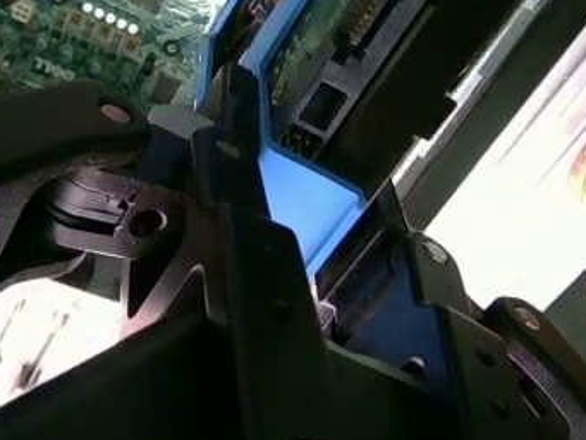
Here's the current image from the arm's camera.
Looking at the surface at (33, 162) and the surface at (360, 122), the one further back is the surface at (360, 122).
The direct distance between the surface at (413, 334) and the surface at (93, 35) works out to 35.8 centimetres.
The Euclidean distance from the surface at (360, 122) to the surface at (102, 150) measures 5.8 centimetres.
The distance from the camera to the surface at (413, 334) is 11.2 centimetres.
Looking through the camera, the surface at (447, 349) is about 10.1 centimetres away.
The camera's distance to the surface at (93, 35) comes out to 41.2 centimetres.
